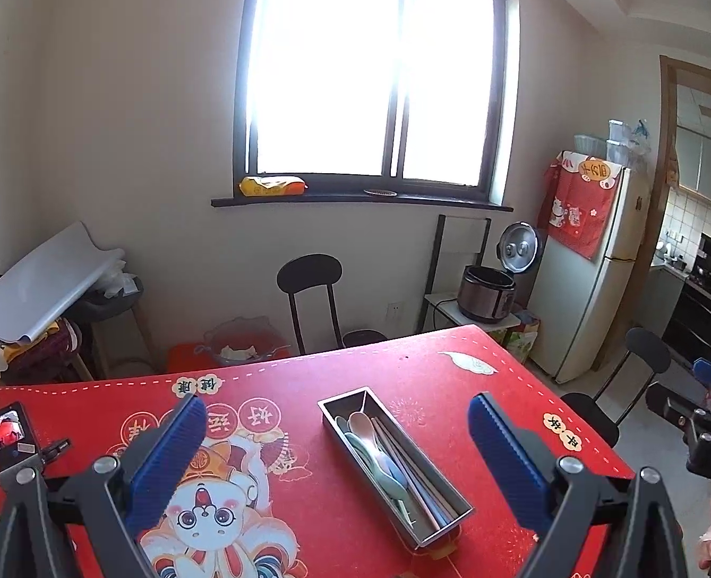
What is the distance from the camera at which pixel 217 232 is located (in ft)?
3.835

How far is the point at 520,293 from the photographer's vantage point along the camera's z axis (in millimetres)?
2033

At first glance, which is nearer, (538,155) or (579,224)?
(579,224)

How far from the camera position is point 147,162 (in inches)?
37.52

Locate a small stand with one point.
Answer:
[9,438]

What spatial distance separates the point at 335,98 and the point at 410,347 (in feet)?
3.629

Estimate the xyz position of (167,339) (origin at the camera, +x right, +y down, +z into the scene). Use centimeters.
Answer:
(-80.5, 20.8, 122.8)

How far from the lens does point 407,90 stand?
133.1 centimetres

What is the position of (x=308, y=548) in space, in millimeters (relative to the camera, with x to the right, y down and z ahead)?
(-55, 327, 315)

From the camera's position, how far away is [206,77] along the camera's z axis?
3.024ft

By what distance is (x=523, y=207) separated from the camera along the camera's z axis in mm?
1793

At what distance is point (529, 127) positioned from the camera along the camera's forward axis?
1560 mm

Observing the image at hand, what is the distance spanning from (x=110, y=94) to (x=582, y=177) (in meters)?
2.269

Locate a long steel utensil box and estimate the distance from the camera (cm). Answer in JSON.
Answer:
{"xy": [450, 521], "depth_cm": 35.6}

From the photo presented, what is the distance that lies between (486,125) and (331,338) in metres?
1.474

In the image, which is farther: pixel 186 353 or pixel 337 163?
pixel 337 163

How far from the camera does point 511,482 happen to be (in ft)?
0.258

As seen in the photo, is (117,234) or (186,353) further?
(186,353)

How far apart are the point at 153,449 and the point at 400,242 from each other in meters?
1.514

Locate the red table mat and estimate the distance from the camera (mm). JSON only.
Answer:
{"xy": [339, 380], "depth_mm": 624}
